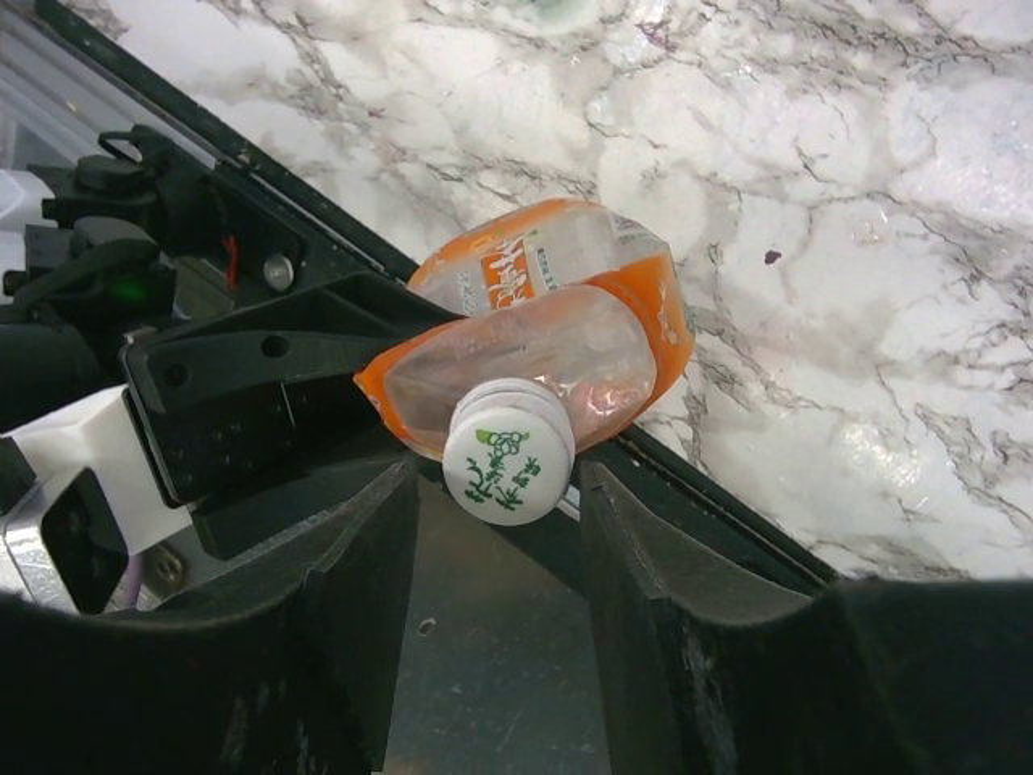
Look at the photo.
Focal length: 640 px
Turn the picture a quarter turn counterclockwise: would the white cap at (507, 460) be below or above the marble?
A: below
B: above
A
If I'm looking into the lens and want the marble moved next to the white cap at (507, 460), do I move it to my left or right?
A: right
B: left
A
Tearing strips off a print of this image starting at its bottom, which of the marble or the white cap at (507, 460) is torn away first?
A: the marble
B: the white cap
B
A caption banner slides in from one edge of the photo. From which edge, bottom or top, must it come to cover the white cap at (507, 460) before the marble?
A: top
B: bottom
B
